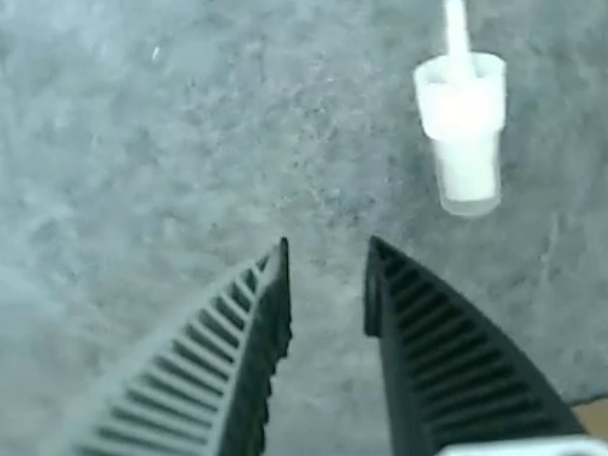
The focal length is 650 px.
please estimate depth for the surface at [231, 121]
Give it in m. Maybe 0.177 metres.
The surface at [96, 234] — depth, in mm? Maybe 190 millimetres.
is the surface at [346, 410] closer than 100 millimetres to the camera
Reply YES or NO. NO
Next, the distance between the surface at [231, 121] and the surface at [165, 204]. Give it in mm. I get 31 millimetres.
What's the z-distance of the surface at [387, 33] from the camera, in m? That's 0.169 metres.
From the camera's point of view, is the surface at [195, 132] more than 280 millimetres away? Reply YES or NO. NO
